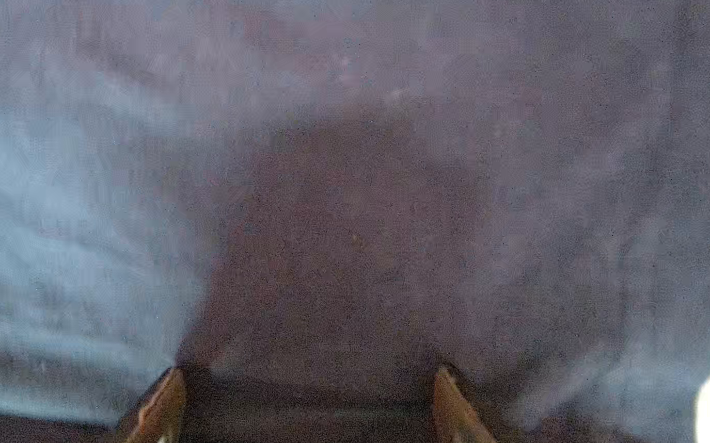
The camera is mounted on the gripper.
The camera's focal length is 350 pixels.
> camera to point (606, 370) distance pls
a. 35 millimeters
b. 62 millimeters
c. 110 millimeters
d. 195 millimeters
c
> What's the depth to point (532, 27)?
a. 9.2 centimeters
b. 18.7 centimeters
a
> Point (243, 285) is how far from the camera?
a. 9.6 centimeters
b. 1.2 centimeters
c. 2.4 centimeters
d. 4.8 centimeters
a
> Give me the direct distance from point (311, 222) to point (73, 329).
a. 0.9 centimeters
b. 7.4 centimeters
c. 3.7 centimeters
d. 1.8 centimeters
b
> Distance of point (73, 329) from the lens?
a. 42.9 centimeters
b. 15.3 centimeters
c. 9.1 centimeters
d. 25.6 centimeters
c
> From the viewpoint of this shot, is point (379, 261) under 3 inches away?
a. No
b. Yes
a
